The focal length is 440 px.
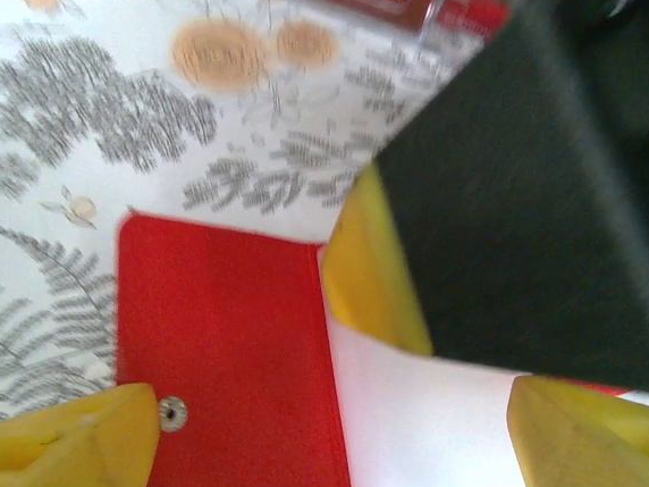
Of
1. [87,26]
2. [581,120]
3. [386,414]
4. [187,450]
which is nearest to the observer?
[581,120]

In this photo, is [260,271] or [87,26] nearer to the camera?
[260,271]

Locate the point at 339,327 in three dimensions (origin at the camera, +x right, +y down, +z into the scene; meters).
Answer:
(0.006, 0.031, 0.163)

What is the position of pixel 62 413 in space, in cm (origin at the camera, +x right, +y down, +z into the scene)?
(-4.6, 3.0, 7.7)

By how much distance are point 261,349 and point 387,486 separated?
2.44 inches

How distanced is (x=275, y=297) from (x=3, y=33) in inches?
6.08

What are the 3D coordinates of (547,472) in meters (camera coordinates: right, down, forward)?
(0.040, 0.042, 0.080)

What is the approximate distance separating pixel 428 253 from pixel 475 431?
119 mm

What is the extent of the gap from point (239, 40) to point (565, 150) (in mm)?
180

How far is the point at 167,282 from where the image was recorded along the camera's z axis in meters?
0.15

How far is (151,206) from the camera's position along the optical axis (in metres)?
0.17

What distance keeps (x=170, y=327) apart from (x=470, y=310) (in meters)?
0.11

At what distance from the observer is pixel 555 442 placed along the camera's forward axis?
77 millimetres

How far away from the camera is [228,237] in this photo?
0.542ft

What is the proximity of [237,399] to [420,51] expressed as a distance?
0.19 metres

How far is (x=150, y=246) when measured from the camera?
0.516 feet

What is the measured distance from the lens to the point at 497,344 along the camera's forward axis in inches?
2.59

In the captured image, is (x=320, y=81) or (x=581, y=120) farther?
(x=320, y=81)

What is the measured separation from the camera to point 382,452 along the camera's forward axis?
0.15 meters

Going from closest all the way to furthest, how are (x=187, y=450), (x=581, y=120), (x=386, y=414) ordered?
(x=581, y=120), (x=187, y=450), (x=386, y=414)

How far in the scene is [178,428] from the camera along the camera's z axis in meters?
0.14

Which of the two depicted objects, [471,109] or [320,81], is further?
[320,81]

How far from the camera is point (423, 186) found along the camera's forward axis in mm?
72
